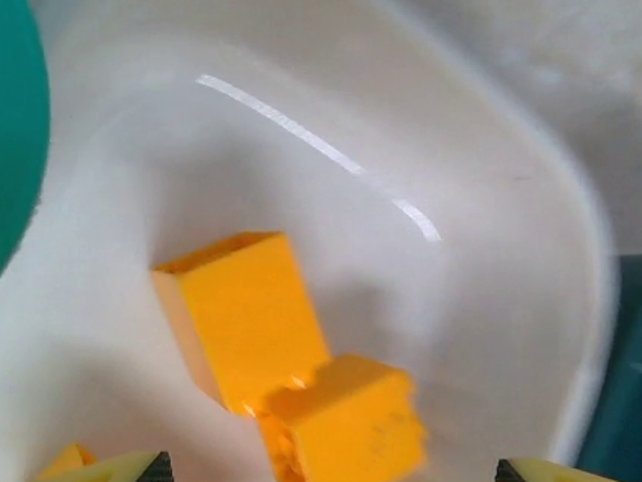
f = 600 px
[request] From this vantage point, how far off is point (401, 272)? [mm] Leave out the unit.
[reply] 209
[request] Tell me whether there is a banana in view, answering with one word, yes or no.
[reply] No
[request] farther from camera: point (620, 24) than point (521, 209)? True or false?
[reply] True.
[request] How far does point (349, 386) lie from the point of view of this shot? [mm] Leave out the unit.
[reply] 172
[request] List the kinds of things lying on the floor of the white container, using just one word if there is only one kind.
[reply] Blocks
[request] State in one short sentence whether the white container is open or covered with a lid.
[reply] The white container is open.
[request] Say the depth of the white container at (567, 203). [mm] Leave out the unit.
[reply] 168
